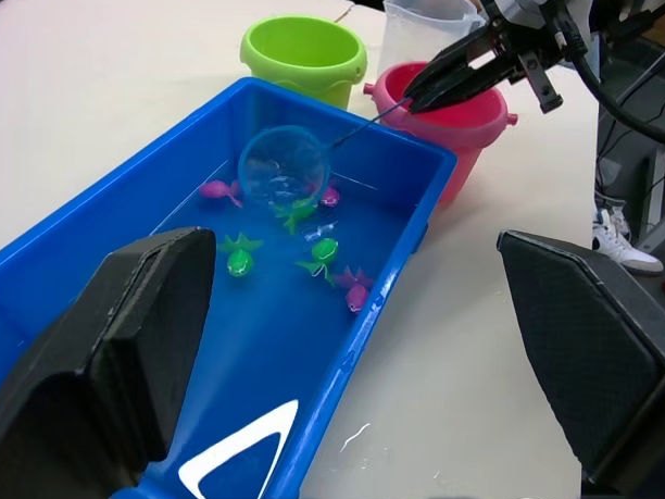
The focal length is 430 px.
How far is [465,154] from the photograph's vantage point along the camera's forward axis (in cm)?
35.1

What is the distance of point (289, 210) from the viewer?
36.1 centimetres

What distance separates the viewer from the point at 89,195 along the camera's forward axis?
260 mm

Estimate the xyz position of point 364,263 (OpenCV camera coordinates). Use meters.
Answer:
(0.025, 0.011, 0.339)

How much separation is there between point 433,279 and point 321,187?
12.1 cm

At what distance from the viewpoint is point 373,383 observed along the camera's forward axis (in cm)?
28.4

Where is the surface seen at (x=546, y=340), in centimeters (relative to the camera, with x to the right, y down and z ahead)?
(4.0, 1.7, 8.0)

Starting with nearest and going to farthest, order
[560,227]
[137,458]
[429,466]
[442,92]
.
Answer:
[137,458] < [429,466] < [442,92] < [560,227]

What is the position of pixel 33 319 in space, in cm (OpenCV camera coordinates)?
(-17.5, 4.1, 25.1)

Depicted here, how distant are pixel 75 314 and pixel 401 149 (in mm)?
312

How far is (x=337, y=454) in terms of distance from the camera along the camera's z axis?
0.252 meters

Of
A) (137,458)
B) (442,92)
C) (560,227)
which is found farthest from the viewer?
(560,227)

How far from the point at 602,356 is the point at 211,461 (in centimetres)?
22.7

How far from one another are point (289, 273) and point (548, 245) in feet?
0.830

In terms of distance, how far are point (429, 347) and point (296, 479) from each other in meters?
0.162

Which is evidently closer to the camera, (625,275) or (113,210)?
(625,275)

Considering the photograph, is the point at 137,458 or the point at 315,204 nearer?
the point at 137,458

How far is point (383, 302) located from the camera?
23.6 centimetres

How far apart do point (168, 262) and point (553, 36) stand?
29.3 cm

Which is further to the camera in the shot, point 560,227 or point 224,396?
point 560,227

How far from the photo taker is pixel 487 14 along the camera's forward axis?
0.293 metres

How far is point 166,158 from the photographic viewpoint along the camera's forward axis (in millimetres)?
306

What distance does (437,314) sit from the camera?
32.7 cm
